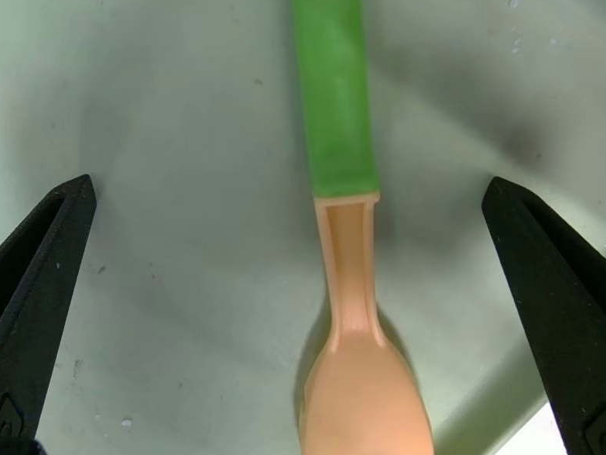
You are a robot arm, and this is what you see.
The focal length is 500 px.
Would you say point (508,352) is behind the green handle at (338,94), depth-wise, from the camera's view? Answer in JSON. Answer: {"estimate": true}
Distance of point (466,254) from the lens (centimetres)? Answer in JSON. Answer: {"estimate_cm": 13.2}
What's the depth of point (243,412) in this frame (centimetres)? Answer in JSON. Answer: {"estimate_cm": 14.4}
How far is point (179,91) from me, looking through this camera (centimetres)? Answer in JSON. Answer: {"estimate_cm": 11.2}
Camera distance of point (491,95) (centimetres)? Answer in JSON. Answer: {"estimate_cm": 11.9}
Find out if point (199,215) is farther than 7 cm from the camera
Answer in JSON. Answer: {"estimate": true}
